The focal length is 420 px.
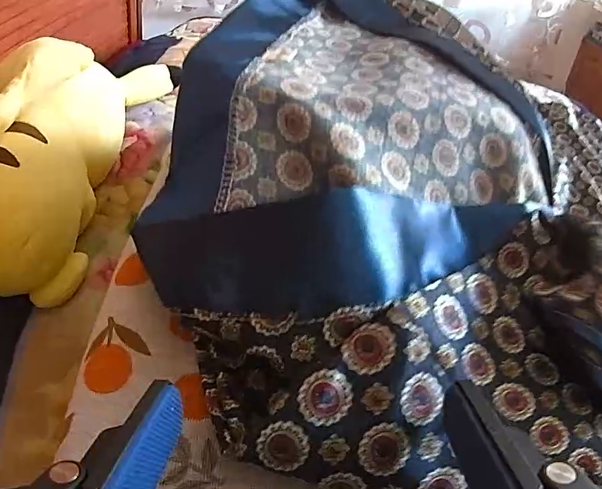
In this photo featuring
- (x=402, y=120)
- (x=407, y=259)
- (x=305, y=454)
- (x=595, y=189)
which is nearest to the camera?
(x=305, y=454)

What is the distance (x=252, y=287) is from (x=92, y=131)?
1.500 ft

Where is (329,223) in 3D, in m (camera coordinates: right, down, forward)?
(0.009, -0.006, 0.132)

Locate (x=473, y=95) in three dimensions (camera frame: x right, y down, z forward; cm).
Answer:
(8.3, -7.4, 18.7)

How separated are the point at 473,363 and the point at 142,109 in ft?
2.11

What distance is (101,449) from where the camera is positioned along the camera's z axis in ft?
0.27

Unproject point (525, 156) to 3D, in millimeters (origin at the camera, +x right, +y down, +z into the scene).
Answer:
(107, -44, 180)

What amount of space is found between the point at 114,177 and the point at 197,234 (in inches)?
18.49

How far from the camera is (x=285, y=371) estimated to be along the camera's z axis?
126mm

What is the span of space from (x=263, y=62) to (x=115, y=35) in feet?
3.31

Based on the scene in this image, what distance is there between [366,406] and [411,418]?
0.01m

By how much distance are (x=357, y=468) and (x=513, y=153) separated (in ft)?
0.50

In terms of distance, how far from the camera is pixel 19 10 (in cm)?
52.0

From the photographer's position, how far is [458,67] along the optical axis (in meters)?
0.21

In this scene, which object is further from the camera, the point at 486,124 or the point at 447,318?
the point at 486,124

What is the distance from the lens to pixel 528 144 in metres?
0.18

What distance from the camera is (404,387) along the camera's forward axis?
116mm

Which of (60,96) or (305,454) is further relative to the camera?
(60,96)

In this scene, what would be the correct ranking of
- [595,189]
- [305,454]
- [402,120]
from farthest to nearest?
[595,189] → [402,120] → [305,454]

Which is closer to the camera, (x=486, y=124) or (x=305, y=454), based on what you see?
(x=305, y=454)

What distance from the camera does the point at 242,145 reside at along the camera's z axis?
0.16m

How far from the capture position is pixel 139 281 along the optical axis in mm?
174

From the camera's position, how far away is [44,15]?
0.60 metres
